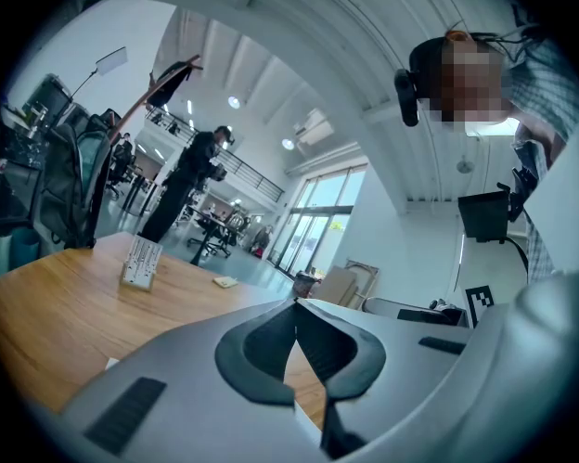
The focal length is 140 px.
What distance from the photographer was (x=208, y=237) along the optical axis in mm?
1642

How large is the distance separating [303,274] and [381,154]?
9.204 feet

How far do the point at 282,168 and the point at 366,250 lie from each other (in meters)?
5.494

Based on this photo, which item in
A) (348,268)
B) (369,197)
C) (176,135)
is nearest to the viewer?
(348,268)

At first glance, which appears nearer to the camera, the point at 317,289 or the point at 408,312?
the point at 408,312

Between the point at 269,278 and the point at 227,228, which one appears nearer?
the point at 227,228

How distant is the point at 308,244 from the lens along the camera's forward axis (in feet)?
14.592

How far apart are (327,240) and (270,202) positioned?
3662mm

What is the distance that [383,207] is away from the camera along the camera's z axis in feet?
8.959

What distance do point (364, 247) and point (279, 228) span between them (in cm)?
367.3

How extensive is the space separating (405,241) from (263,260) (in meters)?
4.680

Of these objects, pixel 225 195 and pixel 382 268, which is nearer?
pixel 382 268

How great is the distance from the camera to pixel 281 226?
5825mm

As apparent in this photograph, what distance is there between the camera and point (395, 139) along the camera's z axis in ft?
4.501

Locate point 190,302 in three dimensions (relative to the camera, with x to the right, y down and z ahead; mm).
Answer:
(-329, 239, 386)

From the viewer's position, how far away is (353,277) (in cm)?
245.0

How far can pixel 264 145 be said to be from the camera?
571.2 cm

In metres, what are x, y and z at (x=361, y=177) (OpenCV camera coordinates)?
(2.272, -1.706, 3.991)

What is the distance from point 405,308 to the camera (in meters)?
0.132

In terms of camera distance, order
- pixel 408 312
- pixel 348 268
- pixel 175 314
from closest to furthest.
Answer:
pixel 408 312
pixel 175 314
pixel 348 268

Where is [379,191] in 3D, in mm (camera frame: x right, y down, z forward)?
(2172, -959, 2961)

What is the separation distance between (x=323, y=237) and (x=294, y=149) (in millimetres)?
4553

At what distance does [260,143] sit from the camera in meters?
5.612
